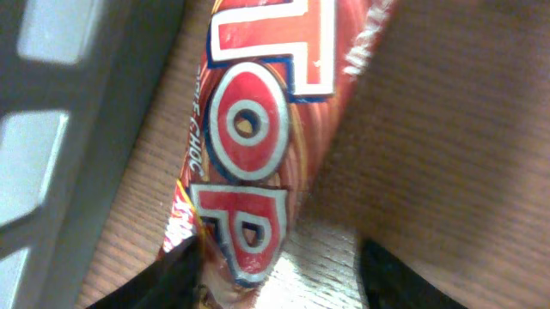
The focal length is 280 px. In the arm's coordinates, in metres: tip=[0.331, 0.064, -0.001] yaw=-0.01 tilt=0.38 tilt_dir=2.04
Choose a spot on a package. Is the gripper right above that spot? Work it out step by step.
Package: at (287, 55)
Going straight down, the gripper lands at: (274, 253)
Offset right in the image ≈ 0.006 m
Offset up in the image ≈ 0.060 m
Image right, in the arm's axes = (cos(yaw), sin(yaw)) = (cos(-0.01), sin(-0.01)) = (1.000, -0.010)
Image up, in the arm's axes = (-sin(yaw), cos(yaw)) = (0.010, 1.000)
Move = offset right · image right + offset up · image up = 0.006 · (1.000, -0.010) + 0.060 · (0.010, 1.000) = (0.007, 0.060) m
New position = tip + move = (0.331, 0.064) + (0.007, 0.060) = (0.338, 0.124) m
Length of the move = √(0.007² + 0.060²) = 0.060 m
Lined up (within 0.02 m)? 0.060 ≥ 0.02, so no
